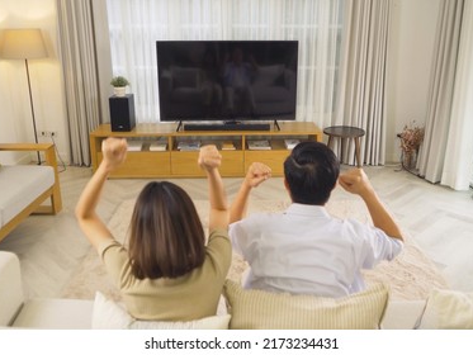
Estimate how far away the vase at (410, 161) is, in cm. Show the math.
Edges: (409, 152), (409, 170)
Actual size ≈ 17.9 cm
Size in the image = 170 − 152 = 18 px
Focal length ≈ 510 px
Depth = focal length × actual size ÷ size in the image = 510 × 17.9 ÷ 18 = 507.2 cm
